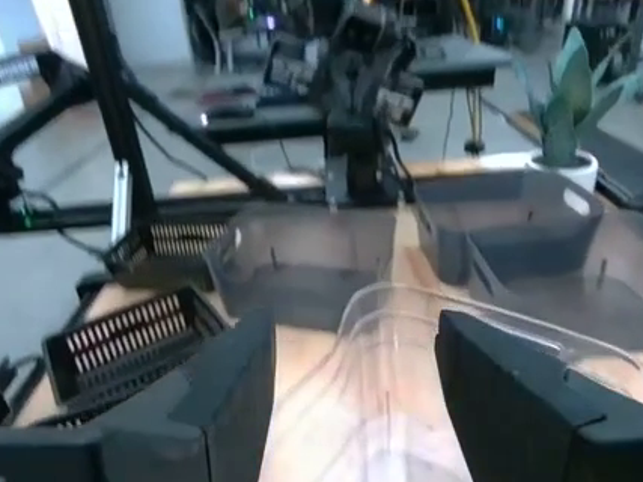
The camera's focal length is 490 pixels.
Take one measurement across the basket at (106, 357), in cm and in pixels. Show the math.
Actual size ≈ 16.9 cm
Opposite edges: (51, 381), (221, 318)
Apparent size = √((221 - 51)² + (381 - 318)²) = 181 px
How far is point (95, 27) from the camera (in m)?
0.695
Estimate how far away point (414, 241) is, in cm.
67.2
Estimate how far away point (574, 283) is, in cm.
56.8
